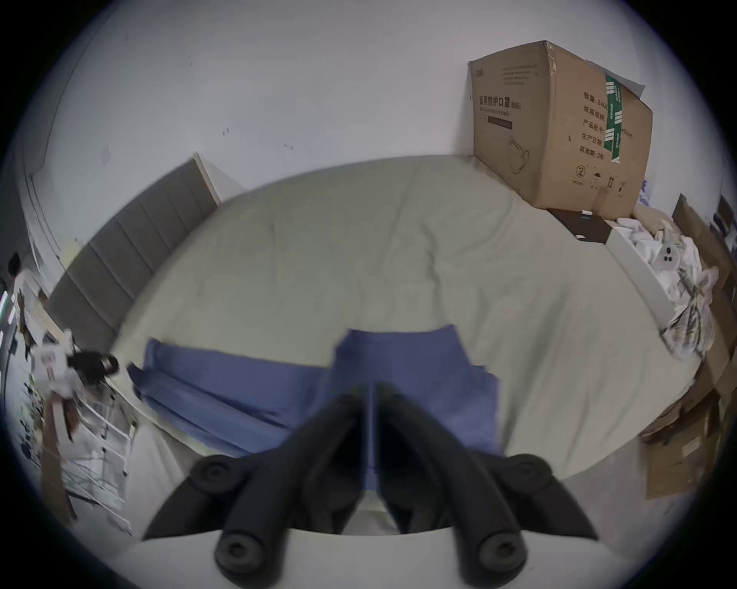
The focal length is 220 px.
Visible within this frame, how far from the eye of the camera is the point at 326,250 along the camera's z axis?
0.457m

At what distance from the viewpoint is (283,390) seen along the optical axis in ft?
0.856

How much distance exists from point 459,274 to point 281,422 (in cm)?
34.8

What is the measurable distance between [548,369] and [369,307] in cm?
27.6

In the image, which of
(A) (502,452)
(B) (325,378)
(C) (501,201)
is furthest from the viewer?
(C) (501,201)

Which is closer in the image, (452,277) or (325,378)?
(325,378)

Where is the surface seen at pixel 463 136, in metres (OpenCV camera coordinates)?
(0.460, -0.771, 0.813)

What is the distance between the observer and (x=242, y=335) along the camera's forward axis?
0.341m

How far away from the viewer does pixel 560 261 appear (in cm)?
32.5

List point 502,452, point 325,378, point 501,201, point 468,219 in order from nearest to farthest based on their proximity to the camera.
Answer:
point 502,452 < point 325,378 < point 468,219 < point 501,201

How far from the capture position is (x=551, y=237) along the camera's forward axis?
37.7 cm

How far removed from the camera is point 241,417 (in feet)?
0.754

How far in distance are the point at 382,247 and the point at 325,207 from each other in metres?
0.296

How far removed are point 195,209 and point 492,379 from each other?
4.662ft

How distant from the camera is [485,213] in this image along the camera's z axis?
1.527 feet

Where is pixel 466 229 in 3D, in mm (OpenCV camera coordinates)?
(213, -141, 429)

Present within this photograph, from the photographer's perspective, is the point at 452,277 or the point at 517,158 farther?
the point at 517,158

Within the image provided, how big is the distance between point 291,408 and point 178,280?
2.111ft

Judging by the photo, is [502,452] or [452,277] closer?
[502,452]

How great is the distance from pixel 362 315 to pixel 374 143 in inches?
37.25

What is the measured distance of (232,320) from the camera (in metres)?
0.369

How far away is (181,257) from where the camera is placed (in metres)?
0.675

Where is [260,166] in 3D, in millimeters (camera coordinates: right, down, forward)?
(-592, -705, 968)
